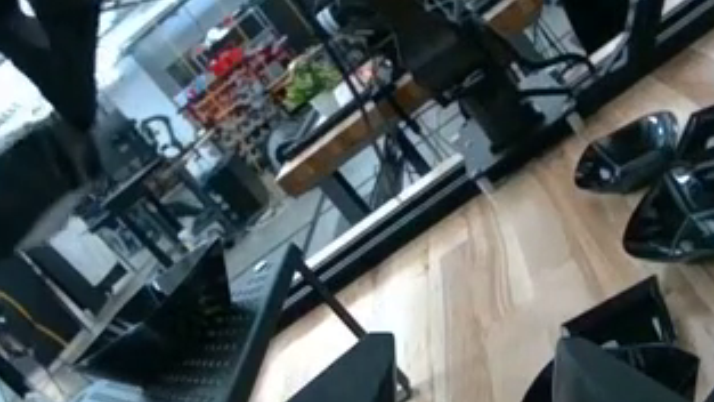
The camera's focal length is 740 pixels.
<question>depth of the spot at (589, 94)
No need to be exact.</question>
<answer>0.7 metres</answer>
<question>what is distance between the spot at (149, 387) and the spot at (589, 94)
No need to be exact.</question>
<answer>0.5 metres</answer>
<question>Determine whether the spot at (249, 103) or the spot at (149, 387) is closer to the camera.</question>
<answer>the spot at (149, 387)</answer>
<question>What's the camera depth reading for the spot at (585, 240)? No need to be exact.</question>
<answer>0.5 metres</answer>
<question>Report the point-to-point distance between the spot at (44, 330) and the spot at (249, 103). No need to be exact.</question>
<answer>1.6 metres</answer>
